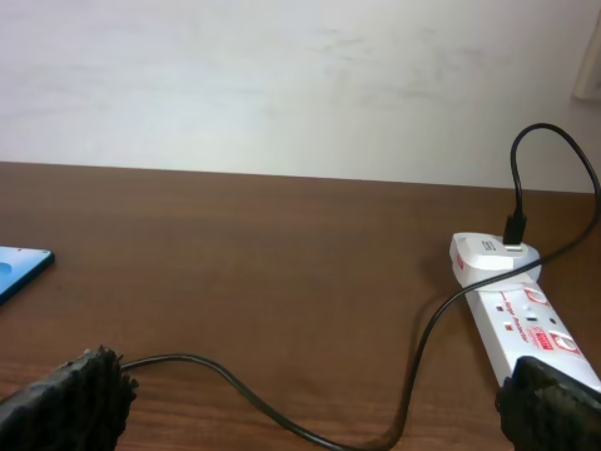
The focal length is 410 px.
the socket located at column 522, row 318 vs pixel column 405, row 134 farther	pixel column 405, row 134
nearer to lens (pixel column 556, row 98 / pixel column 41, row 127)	pixel column 556, row 98
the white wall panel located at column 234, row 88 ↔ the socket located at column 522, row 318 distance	46.2 centimetres
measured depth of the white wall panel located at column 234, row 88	57.8 centimetres
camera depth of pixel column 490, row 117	56.4 centimetres
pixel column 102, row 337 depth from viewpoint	33.5 centimetres
